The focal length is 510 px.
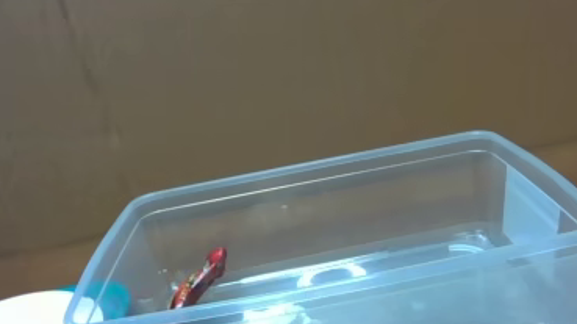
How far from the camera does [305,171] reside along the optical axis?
43.7cm

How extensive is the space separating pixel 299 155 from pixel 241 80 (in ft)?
0.373

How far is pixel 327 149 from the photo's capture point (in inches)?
24.55

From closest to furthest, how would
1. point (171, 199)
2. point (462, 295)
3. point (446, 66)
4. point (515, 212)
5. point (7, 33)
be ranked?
1. point (462, 295)
2. point (515, 212)
3. point (171, 199)
4. point (7, 33)
5. point (446, 66)

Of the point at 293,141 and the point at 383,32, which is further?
the point at 293,141

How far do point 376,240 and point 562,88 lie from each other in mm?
342

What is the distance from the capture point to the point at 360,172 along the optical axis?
17.28 inches

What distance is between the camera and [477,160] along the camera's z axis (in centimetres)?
42.8

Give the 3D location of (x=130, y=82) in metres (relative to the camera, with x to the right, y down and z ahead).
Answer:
(-0.174, -0.087, 0.577)

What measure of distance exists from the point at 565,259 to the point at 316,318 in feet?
0.473

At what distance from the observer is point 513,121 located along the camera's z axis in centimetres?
62.8

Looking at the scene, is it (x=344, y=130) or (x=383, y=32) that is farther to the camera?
(x=344, y=130)

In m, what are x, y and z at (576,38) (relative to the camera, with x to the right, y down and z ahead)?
(0.343, -0.147, 0.597)

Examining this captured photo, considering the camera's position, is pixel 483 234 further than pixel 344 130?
No

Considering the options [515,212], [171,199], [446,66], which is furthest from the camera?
[446,66]

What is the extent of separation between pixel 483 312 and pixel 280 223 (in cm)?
20.6

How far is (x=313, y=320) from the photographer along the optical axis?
28.4 centimetres

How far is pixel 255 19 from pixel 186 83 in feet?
0.343

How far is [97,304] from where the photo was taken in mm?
315

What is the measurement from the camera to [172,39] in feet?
1.851

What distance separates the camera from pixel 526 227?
0.372 meters

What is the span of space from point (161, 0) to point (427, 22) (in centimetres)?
29.1

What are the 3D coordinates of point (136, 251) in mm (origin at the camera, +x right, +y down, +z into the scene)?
(-119, 71, 401)
